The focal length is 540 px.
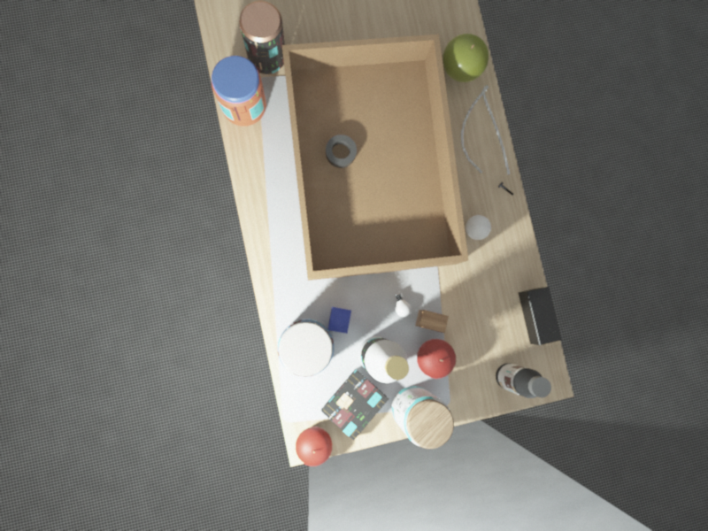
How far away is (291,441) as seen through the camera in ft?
2.92

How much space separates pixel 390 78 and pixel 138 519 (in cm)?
148.7

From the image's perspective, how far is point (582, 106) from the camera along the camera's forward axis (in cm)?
186.6

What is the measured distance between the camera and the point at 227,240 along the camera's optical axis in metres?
1.73

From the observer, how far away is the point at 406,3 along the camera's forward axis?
0.97 m

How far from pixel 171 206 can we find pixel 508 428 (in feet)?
4.29

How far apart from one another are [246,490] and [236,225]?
0.83 metres

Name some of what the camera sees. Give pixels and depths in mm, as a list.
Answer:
- box (539,316): 900 mm
- block (432,320): 889 mm
- ball (478,227): 905 mm

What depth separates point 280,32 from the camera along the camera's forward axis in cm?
83.4

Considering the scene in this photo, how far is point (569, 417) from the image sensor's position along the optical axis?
1.77 meters

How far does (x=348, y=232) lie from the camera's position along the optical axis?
924 millimetres

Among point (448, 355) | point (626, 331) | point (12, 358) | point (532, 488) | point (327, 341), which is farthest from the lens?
point (626, 331)

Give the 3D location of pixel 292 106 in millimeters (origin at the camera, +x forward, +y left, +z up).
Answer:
(861, 99, 255)

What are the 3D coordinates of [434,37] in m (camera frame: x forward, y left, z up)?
(0.890, -0.134, 0.378)

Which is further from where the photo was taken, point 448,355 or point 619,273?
point 619,273

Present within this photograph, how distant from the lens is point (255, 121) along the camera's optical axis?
36.10 inches

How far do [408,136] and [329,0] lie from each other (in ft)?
0.93

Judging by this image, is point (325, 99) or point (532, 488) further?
point (532, 488)
